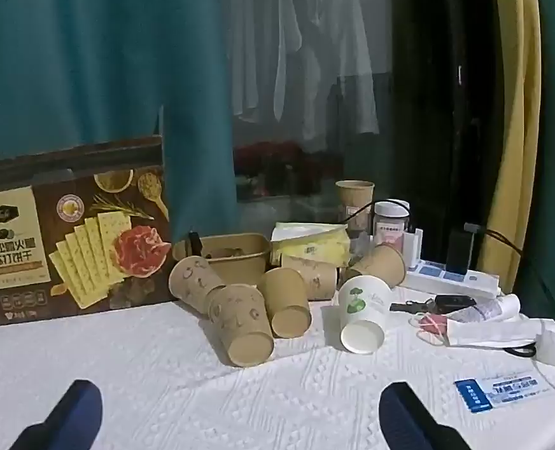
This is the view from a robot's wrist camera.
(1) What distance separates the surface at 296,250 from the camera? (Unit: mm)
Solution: 621 millimetres
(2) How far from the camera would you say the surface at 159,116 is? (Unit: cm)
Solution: 64.0 centimetres
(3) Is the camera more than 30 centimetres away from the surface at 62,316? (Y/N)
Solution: Y
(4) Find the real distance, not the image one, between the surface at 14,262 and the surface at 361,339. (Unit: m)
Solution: 0.514 metres
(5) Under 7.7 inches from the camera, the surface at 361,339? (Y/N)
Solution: N
